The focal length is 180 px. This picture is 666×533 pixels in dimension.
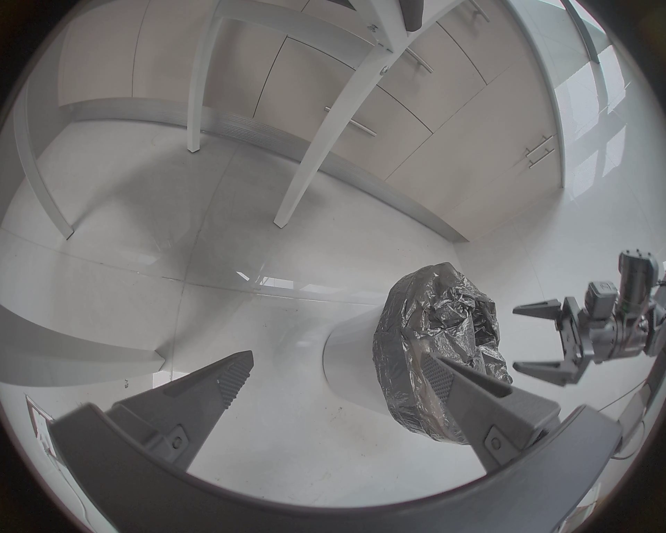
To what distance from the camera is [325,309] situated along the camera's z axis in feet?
1.283

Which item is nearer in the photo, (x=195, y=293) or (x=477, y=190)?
(x=195, y=293)

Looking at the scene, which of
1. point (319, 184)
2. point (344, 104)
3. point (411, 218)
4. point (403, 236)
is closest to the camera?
point (344, 104)

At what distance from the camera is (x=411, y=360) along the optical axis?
0.142 m

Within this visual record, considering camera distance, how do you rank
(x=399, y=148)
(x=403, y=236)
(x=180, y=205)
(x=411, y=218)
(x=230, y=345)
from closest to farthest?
(x=230, y=345)
(x=180, y=205)
(x=399, y=148)
(x=403, y=236)
(x=411, y=218)

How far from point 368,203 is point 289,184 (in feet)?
1.045

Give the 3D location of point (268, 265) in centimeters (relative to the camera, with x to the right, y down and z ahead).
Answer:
(-13.5, -0.1, 36.1)

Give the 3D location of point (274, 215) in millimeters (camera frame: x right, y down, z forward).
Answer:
(-145, -126, 418)

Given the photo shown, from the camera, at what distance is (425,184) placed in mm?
587

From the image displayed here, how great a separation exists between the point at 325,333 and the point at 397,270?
0.349 metres

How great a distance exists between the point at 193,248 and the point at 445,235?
1210 mm

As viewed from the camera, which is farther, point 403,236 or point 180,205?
point 403,236

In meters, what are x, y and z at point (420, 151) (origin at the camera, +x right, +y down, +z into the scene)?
(0.270, -0.357, 0.465)

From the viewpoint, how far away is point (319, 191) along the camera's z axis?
1.784ft

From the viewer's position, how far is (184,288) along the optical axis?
0.844ft

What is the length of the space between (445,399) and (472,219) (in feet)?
3.279

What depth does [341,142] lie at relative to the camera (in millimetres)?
448

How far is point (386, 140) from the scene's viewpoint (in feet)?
1.447

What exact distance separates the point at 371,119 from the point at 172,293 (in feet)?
1.941

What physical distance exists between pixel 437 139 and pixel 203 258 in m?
0.680

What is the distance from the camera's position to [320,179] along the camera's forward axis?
573 mm

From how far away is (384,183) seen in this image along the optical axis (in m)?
0.645

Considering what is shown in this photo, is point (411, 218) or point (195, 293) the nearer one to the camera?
point (195, 293)
